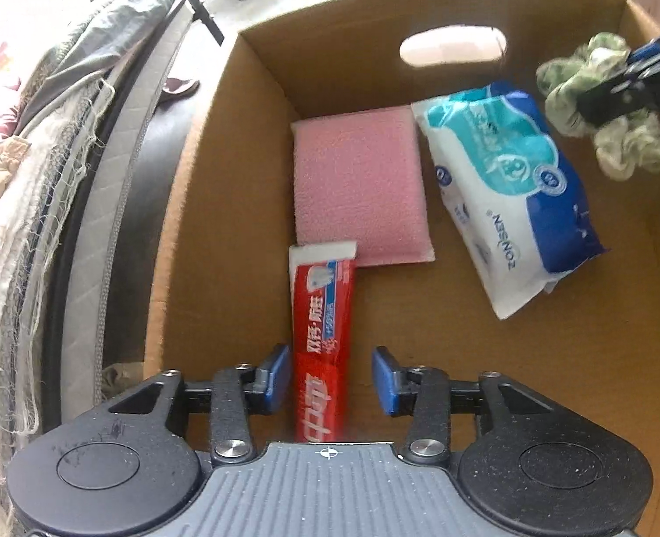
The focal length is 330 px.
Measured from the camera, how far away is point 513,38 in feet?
0.514

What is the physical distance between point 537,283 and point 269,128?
182mm

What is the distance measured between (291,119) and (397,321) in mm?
161

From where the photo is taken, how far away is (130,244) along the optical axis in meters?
0.871

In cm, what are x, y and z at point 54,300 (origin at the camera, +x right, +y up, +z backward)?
(-40.8, -4.3, -35.9)

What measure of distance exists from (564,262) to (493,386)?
10.1cm

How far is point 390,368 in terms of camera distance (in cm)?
10.6

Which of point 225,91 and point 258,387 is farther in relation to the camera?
point 225,91

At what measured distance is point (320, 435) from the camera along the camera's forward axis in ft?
0.532

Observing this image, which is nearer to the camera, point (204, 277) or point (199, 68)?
point (204, 277)

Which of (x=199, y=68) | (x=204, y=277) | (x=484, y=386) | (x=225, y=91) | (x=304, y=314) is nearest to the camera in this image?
(x=484, y=386)

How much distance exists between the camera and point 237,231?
0.520 ft

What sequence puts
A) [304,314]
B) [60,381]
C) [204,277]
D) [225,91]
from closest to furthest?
[204,277] < [225,91] < [304,314] < [60,381]

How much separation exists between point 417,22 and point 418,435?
220 mm

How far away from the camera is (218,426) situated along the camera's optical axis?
0.068 metres

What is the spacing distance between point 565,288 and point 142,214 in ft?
3.441

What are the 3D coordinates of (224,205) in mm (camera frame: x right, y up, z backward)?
(-50, 30, -150)

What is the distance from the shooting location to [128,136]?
0.574 meters

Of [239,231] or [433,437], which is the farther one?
[239,231]

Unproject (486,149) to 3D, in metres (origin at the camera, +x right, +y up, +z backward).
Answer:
(0.087, 0.067, -0.161)

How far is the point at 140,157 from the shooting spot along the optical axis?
1007 mm

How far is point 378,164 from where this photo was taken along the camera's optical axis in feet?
0.638

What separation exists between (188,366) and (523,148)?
202mm
